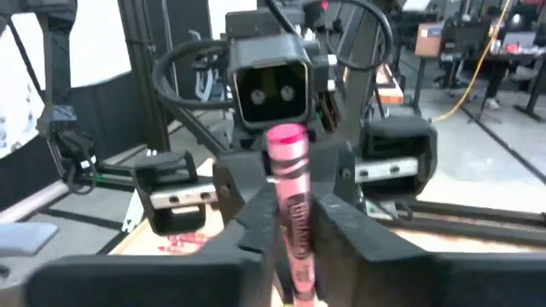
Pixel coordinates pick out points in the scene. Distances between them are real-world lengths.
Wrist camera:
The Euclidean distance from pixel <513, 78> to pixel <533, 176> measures 2.11 meters.
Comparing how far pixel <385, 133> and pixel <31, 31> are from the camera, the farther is pixel <31, 31>.
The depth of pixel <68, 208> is 1.98 meters.
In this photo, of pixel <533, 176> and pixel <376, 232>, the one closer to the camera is pixel <376, 232>.
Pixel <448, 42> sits 3.31 meters from the camera.
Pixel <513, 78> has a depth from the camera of 3.62 meters.
